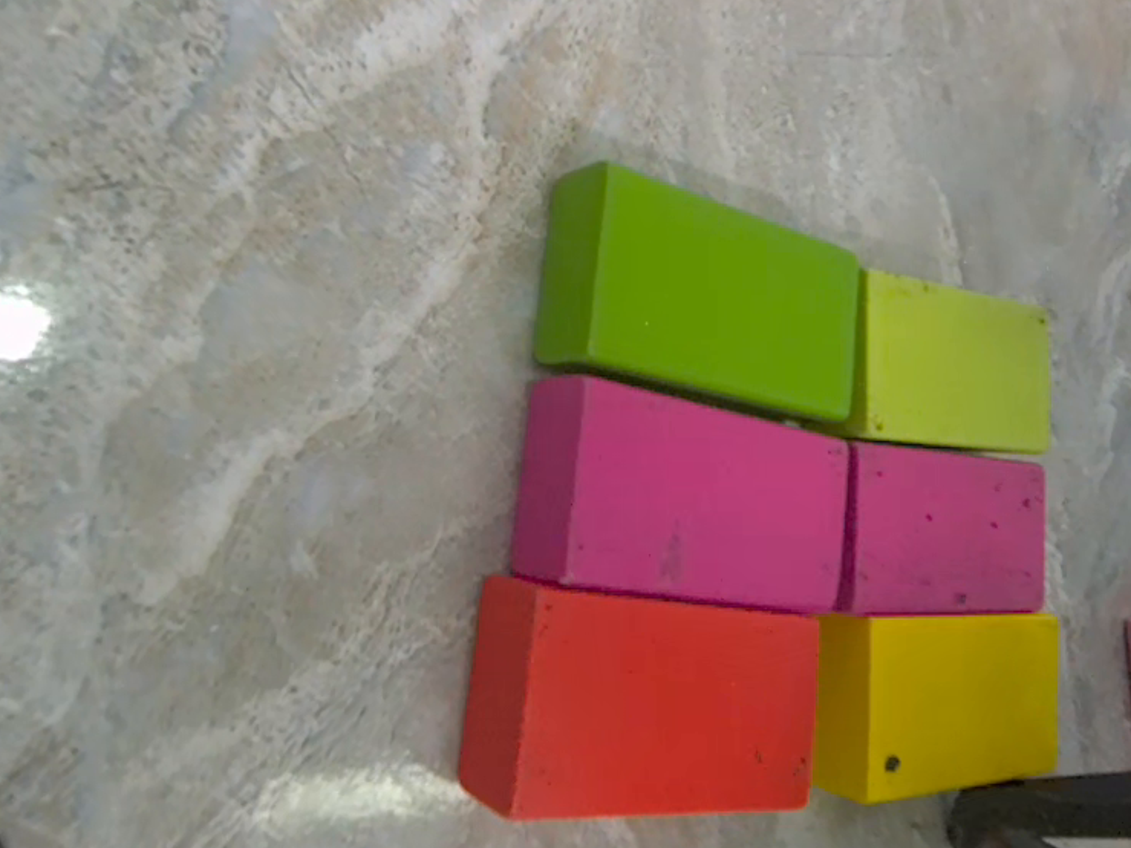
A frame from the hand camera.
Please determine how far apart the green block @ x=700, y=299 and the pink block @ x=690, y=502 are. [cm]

3.0

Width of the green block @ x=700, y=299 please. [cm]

2.9

